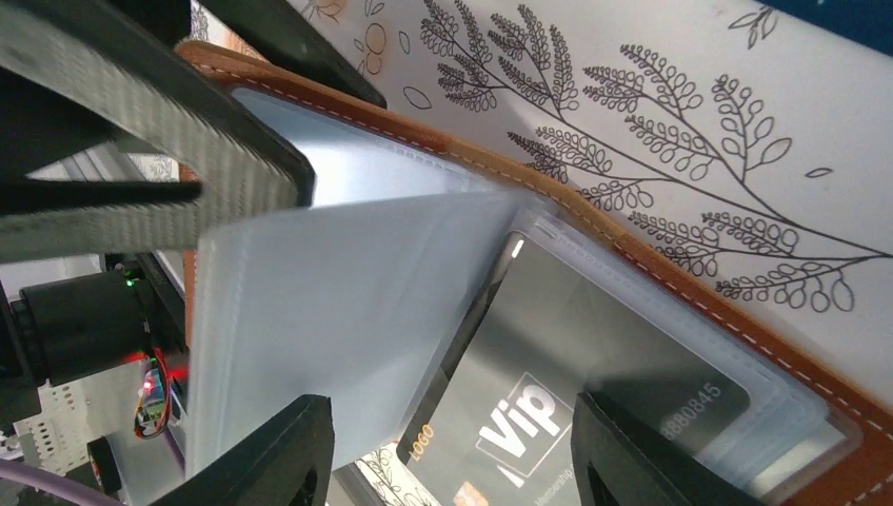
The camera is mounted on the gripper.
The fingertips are 1.1in off the table.
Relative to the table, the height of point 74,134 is 2.5in.
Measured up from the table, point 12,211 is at 3.3in.
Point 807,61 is 0.0in above the table.
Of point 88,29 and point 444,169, point 88,29 is higher.
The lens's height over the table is 3.6in.
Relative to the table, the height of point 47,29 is 3.0in.
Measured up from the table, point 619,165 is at 0.0in.
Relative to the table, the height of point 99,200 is 2.9in.
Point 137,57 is 2.7in above the table.
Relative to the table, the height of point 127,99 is 2.8in.
